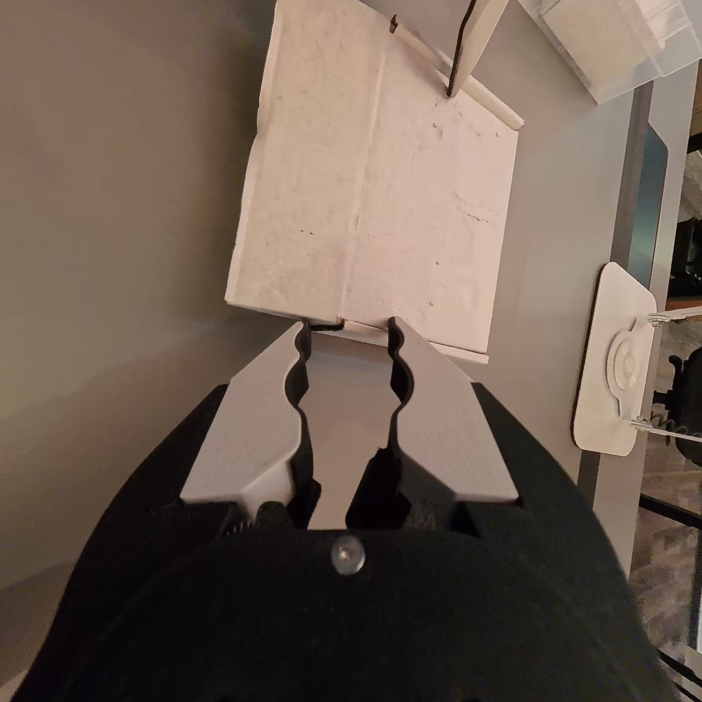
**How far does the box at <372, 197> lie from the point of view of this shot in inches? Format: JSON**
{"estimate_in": 5.7}

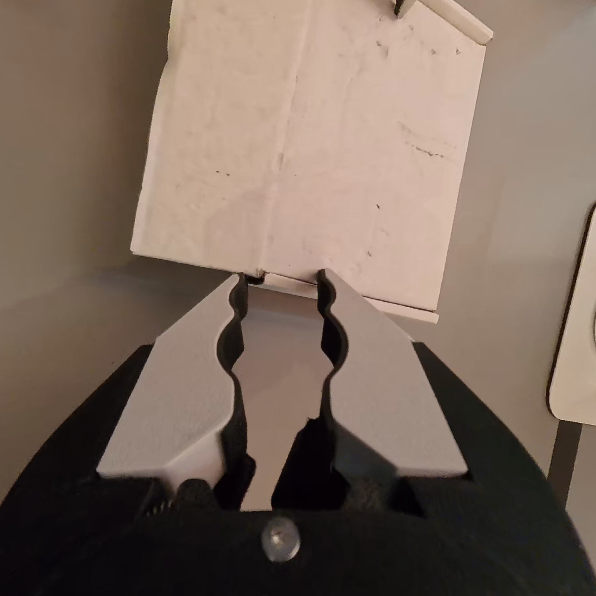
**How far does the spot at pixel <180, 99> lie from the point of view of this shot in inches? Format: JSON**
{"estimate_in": 4.9}

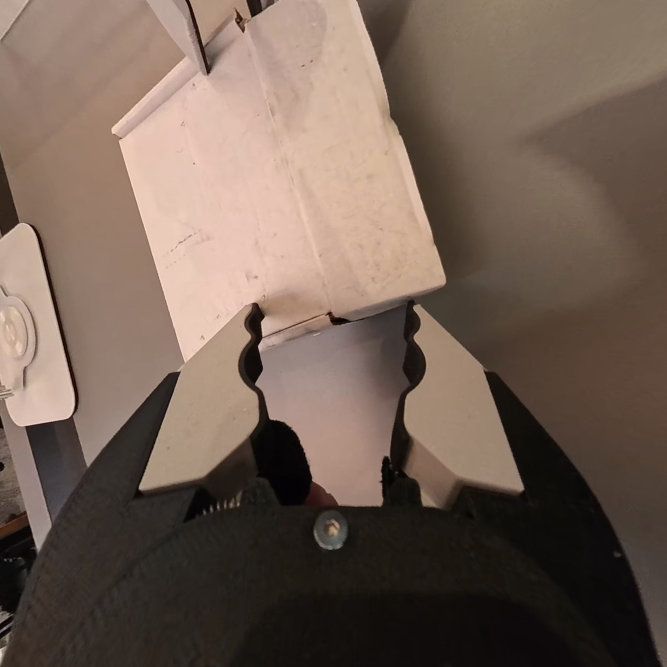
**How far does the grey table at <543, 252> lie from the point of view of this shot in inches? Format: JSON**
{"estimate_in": 5.5}

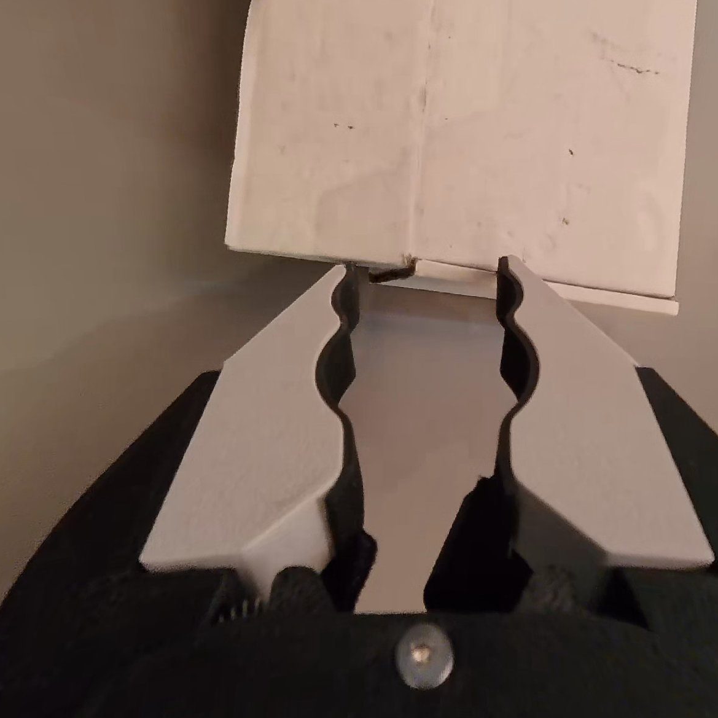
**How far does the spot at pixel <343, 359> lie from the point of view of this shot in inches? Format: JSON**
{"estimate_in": 4.1}

